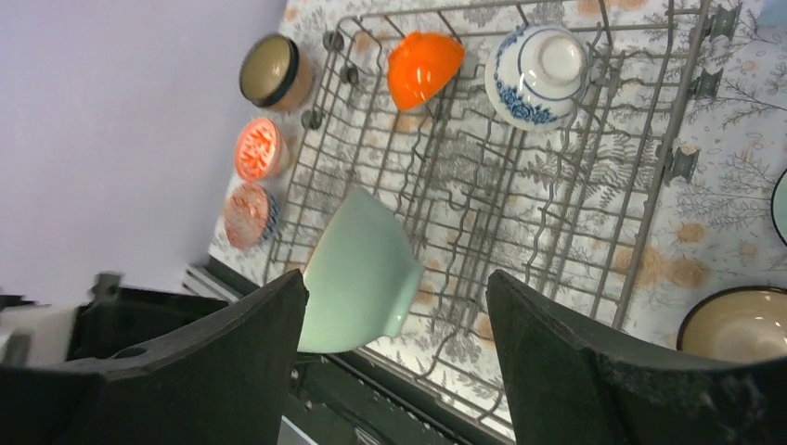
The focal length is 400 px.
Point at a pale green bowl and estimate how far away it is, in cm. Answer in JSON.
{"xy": [365, 273], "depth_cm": 23.8}
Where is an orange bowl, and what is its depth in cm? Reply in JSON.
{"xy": [424, 60], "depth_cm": 49.8}
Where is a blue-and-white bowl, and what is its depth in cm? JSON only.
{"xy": [536, 65], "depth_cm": 39.8}
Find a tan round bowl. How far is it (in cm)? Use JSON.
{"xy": [733, 326], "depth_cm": 35.0}
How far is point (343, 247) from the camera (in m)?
0.233
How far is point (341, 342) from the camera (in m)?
0.248
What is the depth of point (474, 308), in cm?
49.4
